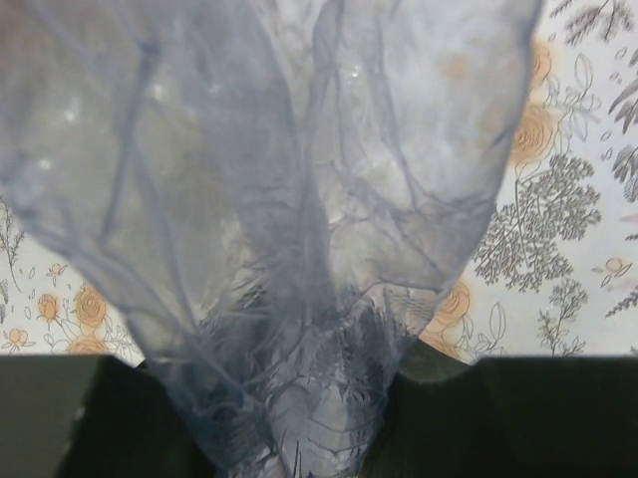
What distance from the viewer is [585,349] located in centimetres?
21.0

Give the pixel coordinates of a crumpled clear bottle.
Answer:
[300,190]

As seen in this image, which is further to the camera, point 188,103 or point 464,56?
point 188,103

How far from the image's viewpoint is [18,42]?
0.301 meters

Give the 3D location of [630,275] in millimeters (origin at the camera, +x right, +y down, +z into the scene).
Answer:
(172, 18, 208)

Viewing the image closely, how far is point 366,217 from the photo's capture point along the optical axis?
24.5 centimetres

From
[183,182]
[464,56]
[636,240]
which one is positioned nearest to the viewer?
[636,240]

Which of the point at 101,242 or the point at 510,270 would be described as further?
the point at 101,242

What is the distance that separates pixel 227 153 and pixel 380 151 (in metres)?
0.103

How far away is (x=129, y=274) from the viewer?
0.914ft

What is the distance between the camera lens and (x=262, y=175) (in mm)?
260

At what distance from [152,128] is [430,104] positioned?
19.5 cm

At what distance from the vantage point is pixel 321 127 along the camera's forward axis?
25.1cm

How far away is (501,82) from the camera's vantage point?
231 millimetres

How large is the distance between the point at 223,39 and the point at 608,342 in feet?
0.984

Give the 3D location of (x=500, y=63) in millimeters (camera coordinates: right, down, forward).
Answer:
(114, -107, 232)

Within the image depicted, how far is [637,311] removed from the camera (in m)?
0.206

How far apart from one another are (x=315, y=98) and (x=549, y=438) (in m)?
0.247
